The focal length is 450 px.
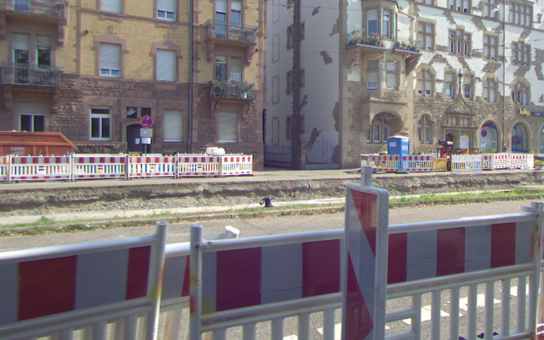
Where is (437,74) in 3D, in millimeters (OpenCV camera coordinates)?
(13731, -7594, 35528)

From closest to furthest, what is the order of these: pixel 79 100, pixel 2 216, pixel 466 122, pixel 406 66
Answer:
1. pixel 2 216
2. pixel 79 100
3. pixel 406 66
4. pixel 466 122

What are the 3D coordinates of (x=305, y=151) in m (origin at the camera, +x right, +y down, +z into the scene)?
(2.80, -1.50, 36.74)

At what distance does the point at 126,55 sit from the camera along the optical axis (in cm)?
2631

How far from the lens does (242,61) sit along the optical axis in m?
28.7

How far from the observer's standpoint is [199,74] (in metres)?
27.7

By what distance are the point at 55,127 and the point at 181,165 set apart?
696cm

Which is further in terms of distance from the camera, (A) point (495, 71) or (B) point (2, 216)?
(A) point (495, 71)

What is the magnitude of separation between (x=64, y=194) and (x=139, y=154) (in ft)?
23.6

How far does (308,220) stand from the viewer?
818cm

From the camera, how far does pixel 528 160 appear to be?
3272cm

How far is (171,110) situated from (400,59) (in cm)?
1675

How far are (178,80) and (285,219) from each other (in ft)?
68.7

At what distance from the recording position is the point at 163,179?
62.4 feet

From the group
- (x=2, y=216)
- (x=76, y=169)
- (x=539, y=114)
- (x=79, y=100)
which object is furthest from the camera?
(x=539, y=114)

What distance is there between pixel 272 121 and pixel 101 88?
18.2m

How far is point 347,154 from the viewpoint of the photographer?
32.1 meters

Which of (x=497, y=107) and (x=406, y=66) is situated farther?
(x=497, y=107)

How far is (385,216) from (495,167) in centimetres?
2235

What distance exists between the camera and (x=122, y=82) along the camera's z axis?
26297 millimetres

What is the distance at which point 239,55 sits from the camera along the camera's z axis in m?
28.8

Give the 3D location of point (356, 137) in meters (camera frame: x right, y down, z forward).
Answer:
(6.17, -2.25, 32.25)

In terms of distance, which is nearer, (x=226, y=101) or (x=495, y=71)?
(x=226, y=101)
